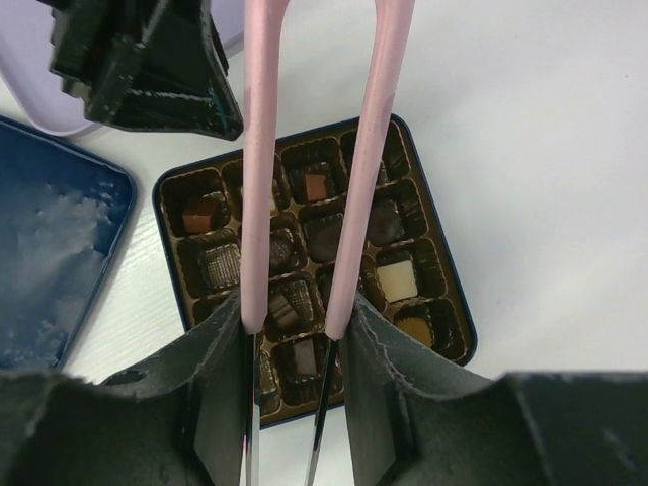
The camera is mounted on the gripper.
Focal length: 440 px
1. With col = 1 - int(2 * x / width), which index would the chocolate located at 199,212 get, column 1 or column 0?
column 1
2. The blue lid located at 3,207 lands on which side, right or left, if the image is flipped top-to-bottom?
left
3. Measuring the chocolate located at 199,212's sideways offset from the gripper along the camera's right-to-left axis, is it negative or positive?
positive
